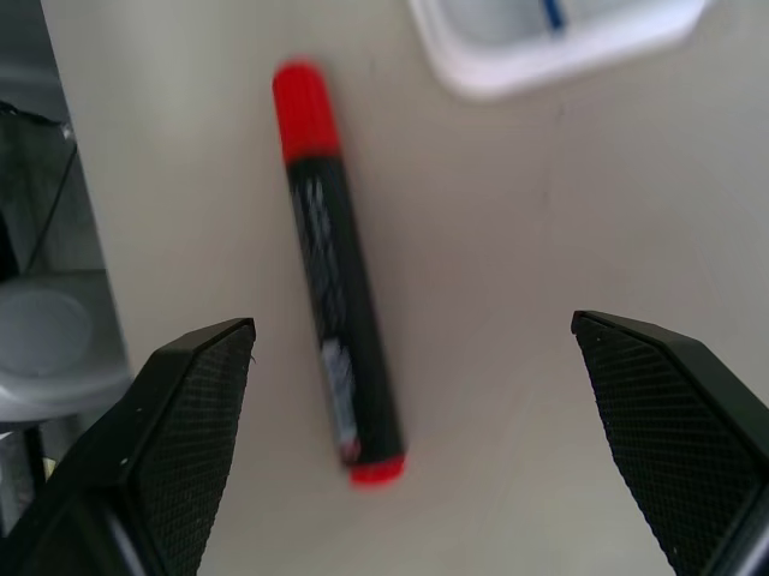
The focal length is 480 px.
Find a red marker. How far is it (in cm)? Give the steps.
Position in the image: (373, 453)
Edges: (289, 62), (378, 482)
Size in pixels = √((378 - 289)² + (482 - 62)²) = 429 px
Physical size ≈ 14.7 cm
Depth = focal length · physical size / size in pixels = 480 · 14.7 / 429 = 16.4 cm
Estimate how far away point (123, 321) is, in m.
0.172
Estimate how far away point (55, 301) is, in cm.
32.7
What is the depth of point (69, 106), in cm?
19.1
